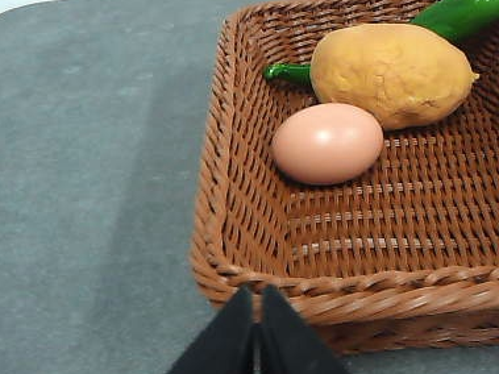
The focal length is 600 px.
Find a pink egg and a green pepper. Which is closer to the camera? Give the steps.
Pink egg: pixel (328, 142), depth ≈ 30.7 cm
Green pepper: pixel (482, 0), depth ≈ 36.9 cm
Comparison: 30.7 < 36.9
Answer: pink egg
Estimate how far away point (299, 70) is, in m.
0.406
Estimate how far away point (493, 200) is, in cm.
30.4
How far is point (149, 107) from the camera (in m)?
0.459
